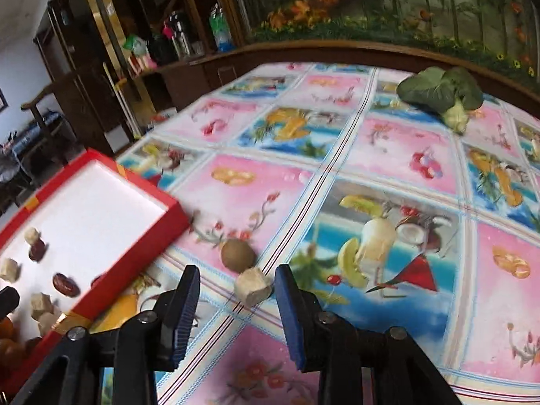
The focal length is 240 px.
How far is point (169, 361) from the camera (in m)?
0.065
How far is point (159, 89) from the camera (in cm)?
186.9
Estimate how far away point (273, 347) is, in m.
0.123
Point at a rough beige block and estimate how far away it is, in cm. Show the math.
Pixel: (252, 286)
Endpoints: (237, 297), (266, 277)
Span in the image = √((266 − 237)² + (297 − 277)²) = 35 px
Physical span ≈ 2.1 cm
Distance from the camera = focal length × physical span / span in the image = 240 × 2.1 / 35 = 14.4 cm
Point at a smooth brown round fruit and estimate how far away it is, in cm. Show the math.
Pixel: (237, 254)
Endpoints: (226, 267), (248, 244)
Span in the image = √((248 − 226)² + (267 − 244)²) = 32 px
Physical span ≈ 2.2 cm
Distance from the camera = focal length × physical span / span in the image = 240 × 2.2 / 32 = 16.5 cm
